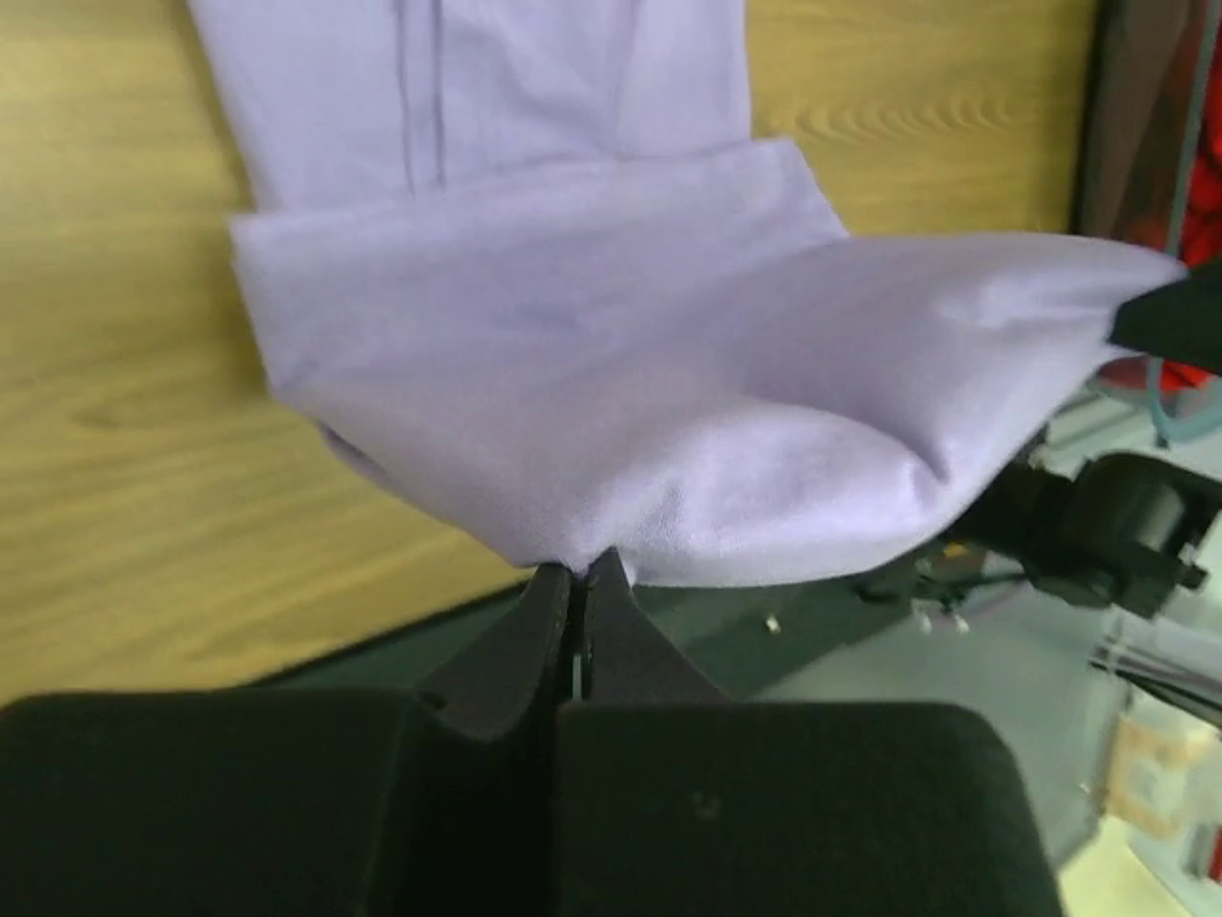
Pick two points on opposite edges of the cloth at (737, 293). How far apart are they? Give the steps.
Real size ≈ 27.5 cm
Edges: (245, 293), (1138, 293)
Apparent size = 1138 - 245 = 893 px
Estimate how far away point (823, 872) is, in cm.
2.9
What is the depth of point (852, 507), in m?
0.163
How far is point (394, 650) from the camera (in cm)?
31.4
